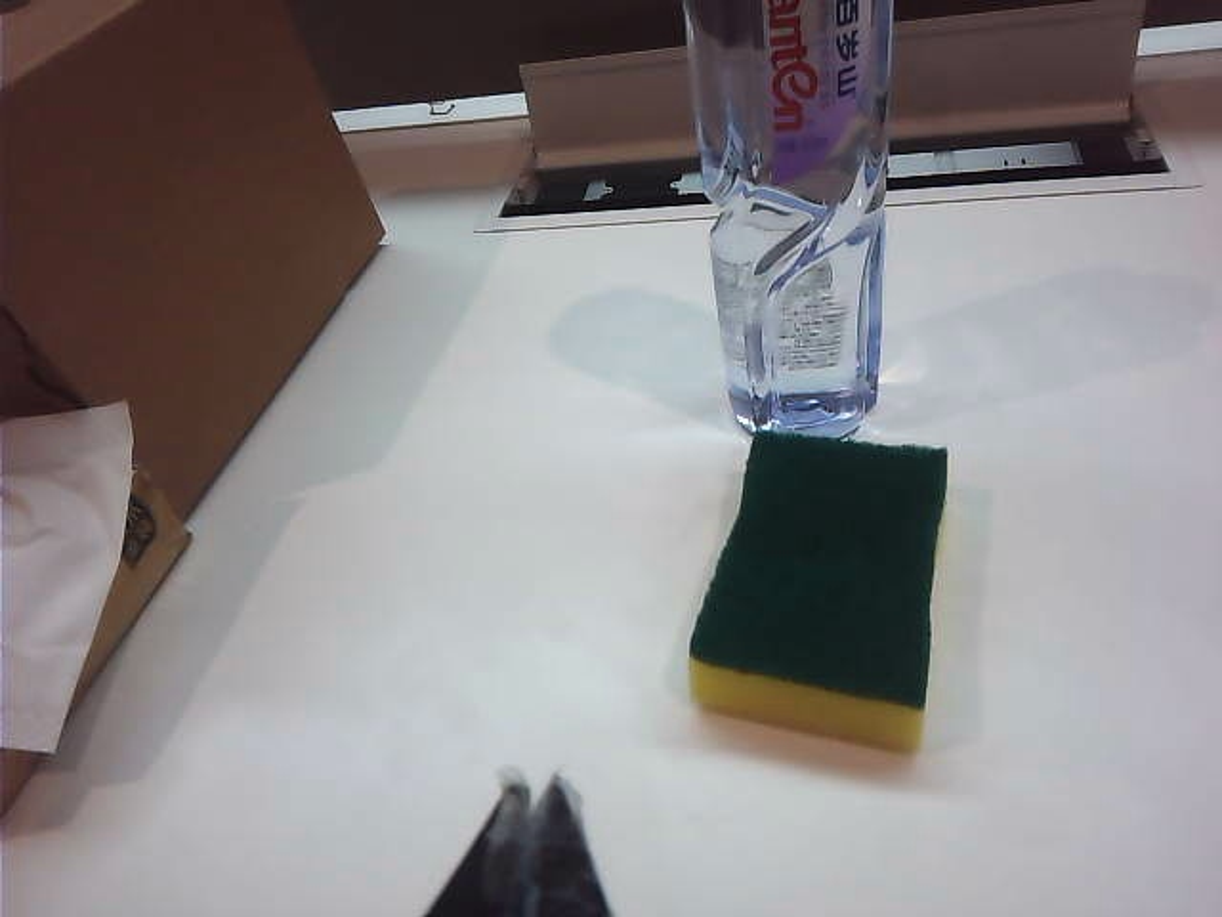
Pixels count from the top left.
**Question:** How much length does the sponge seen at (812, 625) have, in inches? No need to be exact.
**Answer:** 4 inches, roughly.

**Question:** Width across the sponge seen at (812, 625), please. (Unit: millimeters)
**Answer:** I'd say 66 millimeters.

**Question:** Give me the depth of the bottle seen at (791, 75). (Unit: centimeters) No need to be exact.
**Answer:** The camera is 25 centimeters from the bottle seen at (791, 75).

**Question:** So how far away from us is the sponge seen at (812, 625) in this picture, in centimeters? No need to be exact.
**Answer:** Maybe 27 centimeters.

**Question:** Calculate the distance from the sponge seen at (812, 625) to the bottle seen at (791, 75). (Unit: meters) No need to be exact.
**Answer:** Around 0.16 meters, point to point.

